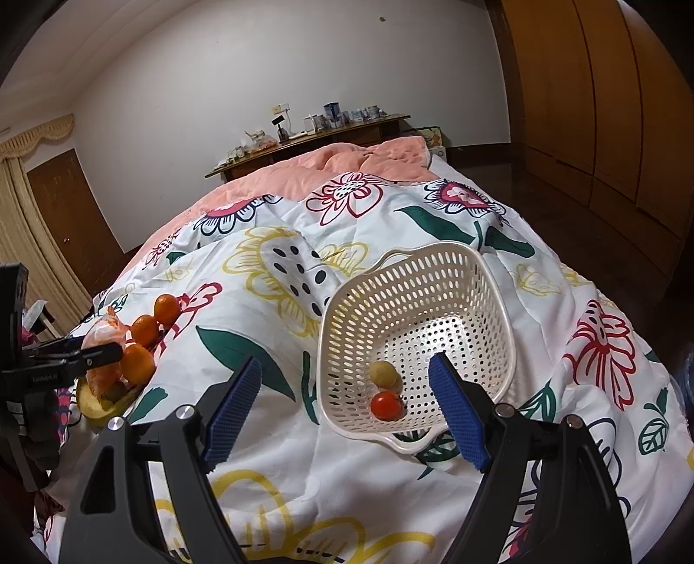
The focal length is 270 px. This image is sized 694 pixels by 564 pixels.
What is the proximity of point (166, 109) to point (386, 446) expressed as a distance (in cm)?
349.0

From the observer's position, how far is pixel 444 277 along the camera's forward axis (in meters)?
0.261

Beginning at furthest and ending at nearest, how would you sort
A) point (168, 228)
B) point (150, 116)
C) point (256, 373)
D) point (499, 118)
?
1. point (499, 118)
2. point (150, 116)
3. point (168, 228)
4. point (256, 373)

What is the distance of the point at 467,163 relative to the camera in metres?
2.693

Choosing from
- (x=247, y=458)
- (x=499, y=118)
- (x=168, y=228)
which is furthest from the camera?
(x=499, y=118)

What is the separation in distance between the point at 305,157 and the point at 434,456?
1321 mm

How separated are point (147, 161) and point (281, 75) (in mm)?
1924

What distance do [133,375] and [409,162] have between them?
1158mm

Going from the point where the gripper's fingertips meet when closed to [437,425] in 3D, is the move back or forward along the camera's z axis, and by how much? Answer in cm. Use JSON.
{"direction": "forward", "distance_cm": 2.5}

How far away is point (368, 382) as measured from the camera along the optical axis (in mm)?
264

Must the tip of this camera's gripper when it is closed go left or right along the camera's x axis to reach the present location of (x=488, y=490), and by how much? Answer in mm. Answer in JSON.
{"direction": "right", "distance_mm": 33}

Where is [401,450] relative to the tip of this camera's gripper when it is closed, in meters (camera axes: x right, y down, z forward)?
(0.038, 0.077, 0.027)

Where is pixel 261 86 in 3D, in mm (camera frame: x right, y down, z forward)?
(-855, -2059, 2100)

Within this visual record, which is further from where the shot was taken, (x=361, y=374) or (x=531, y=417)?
(x=361, y=374)

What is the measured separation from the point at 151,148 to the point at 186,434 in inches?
142.43

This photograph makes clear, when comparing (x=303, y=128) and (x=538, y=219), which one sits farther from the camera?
(x=303, y=128)

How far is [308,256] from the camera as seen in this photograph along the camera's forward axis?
41.0cm

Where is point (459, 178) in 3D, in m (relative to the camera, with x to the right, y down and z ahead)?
(0.432, -0.403, 0.878)

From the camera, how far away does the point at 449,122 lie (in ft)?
8.060

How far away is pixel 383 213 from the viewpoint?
17.75 inches

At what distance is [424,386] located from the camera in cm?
24.4

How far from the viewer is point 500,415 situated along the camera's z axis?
6.7cm

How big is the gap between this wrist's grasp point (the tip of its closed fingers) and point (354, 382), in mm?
142

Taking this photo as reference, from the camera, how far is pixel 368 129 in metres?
2.115

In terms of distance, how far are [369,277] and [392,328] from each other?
68 mm

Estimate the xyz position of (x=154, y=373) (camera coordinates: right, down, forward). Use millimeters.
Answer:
(-182, 84, 198)

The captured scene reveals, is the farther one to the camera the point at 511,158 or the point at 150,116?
the point at 511,158
